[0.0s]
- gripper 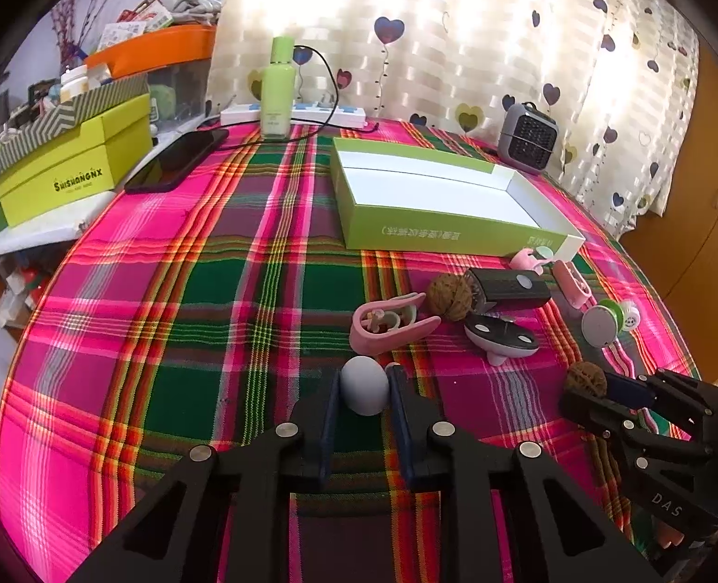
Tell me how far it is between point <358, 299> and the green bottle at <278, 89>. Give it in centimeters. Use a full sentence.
Point <358, 299> and the green bottle at <278, 89> are 31.9 cm apart.

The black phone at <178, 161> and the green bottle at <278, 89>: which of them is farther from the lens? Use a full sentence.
For the black phone at <178, 161> versus the green bottle at <278, 89>, the deeper object is the green bottle.

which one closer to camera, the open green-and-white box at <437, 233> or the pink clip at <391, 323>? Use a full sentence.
Of the two, the open green-and-white box at <437, 233> and the pink clip at <391, 323>, the one nearest the camera is the pink clip.

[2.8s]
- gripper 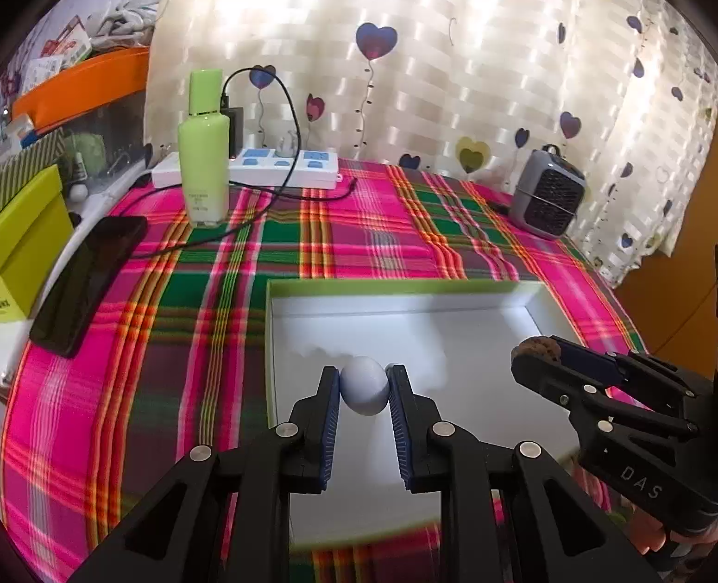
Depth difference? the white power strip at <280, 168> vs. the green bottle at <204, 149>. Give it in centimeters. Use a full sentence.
The difference in camera distance, the white power strip at <280, 168> minus the green bottle at <204, 149>, is 11.8 cm.

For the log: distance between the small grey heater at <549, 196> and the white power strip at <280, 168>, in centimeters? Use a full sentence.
The distance separating the small grey heater at <549, 196> and the white power strip at <280, 168> is roughly 37.5 cm.

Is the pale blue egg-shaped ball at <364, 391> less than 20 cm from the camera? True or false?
True.

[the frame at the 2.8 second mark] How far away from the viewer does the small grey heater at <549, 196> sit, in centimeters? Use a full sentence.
The range from the camera to the small grey heater at <549, 196> is 33.7 cm.

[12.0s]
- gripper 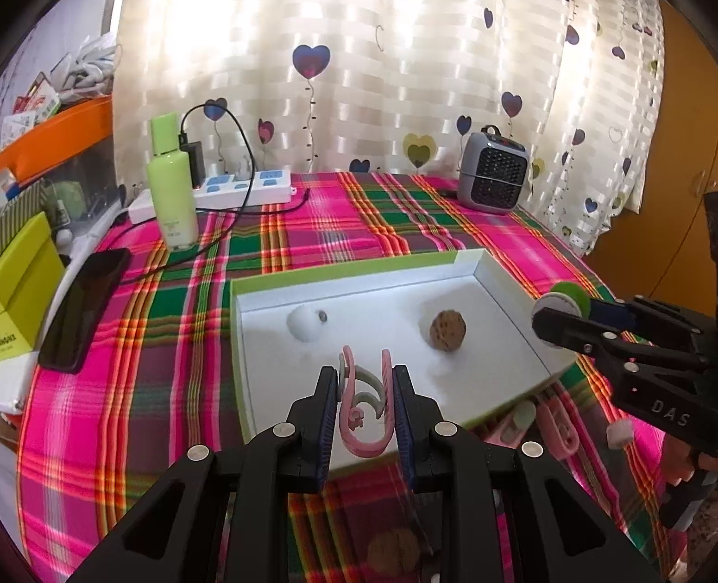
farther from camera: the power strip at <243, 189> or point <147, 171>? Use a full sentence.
Between point <147, 171> and the power strip at <243, 189>, the one that lies farther from the camera is the power strip at <243, 189>.

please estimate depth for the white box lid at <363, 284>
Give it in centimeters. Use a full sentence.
The image puts the white box lid at <363, 284> at a depth of 24.6 cm.

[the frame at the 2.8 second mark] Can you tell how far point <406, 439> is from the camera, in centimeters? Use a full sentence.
The range from the camera to point <406, 439> is 7.2 cm.

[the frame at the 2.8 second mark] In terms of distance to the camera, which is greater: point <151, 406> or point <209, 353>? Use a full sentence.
Of point <151, 406> and point <209, 353>, the one with the larger depth is point <209, 353>.

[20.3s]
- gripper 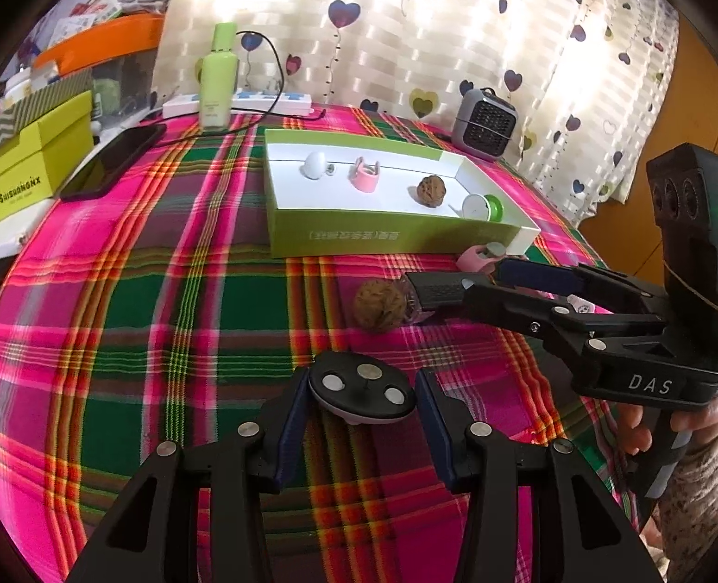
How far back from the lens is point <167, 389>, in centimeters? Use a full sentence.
Point <167, 389> is at a depth of 10.4 cm.

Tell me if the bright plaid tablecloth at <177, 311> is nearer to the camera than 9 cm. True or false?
False.

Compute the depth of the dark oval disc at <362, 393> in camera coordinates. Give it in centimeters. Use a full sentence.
The dark oval disc at <362, 393> sits 10.5 cm from the camera.

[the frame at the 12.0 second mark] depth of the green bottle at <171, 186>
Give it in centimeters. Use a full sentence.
The distance from the camera to the green bottle at <171, 186> is 23.0 cm.

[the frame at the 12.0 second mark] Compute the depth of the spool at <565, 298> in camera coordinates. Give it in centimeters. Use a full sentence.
The camera is separated from the spool at <565, 298> by 12.5 cm.

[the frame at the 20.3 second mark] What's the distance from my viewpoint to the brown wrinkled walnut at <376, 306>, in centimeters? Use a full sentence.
Along the camera's viewing axis, the brown wrinkled walnut at <376, 306> is 14.1 cm out.

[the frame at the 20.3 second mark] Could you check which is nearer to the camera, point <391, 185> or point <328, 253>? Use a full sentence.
Measured from the camera, the closer of point <391, 185> and point <328, 253> is point <328, 253>.

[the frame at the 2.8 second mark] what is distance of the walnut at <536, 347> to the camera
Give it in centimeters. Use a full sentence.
In camera coordinates, the walnut at <536, 347> has a depth of 13.2 cm.

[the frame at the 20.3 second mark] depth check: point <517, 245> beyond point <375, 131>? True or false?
False.

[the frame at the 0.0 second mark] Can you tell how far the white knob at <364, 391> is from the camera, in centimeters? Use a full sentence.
The distance from the camera to the white knob at <364, 391> is 10.9 cm.

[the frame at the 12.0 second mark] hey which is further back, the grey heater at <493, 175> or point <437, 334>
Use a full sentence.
As for the grey heater at <493, 175> and point <437, 334>, the farther away is the grey heater at <493, 175>.

